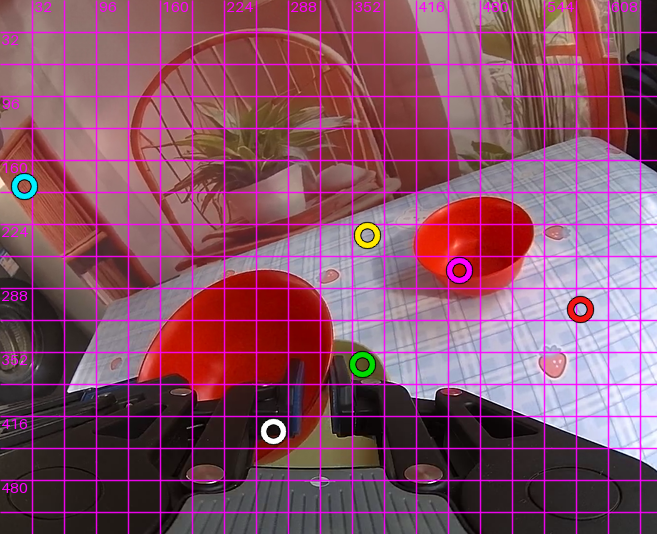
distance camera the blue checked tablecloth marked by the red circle Looks like 10.6 inches.
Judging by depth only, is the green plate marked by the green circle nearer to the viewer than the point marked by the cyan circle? yep
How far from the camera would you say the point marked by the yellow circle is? 18.8 inches.
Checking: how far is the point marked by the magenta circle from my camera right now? Approximately 14.2 inches.
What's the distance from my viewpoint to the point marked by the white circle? Roughly 3.6 inches.
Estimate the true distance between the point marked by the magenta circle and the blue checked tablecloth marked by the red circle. Close to 5.2 inches.
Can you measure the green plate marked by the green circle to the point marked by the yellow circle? Approximately 8.9 inches.
